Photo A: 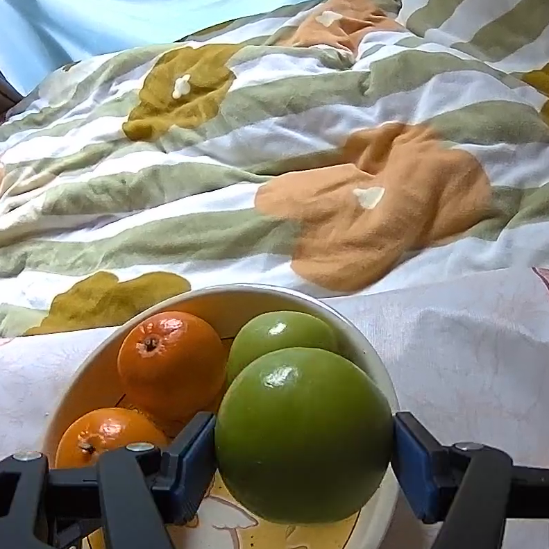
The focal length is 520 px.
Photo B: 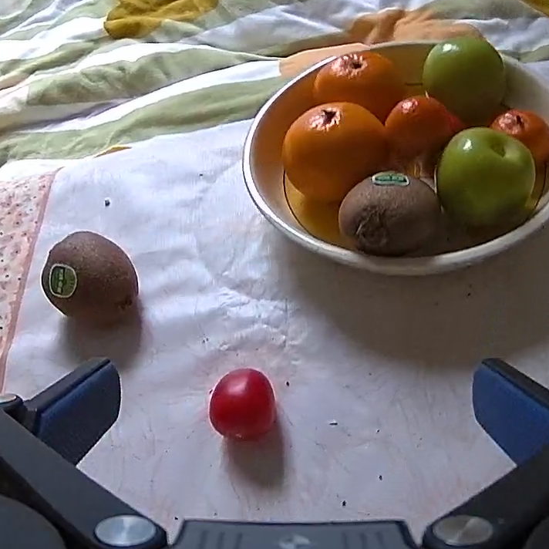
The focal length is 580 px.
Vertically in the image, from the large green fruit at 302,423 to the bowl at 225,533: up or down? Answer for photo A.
down
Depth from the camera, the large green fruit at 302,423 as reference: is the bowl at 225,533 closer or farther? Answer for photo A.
farther
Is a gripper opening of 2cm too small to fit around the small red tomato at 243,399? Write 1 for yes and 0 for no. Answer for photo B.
1
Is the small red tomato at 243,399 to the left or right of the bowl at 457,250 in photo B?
left
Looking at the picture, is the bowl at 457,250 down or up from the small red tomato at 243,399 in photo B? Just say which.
up
